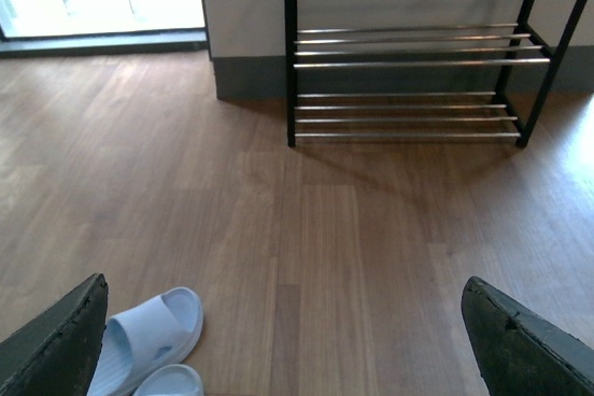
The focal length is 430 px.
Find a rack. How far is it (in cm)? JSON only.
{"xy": [482, 114], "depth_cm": 95.4}
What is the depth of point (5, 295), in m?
0.706
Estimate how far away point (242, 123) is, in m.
1.043
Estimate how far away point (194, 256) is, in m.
0.736
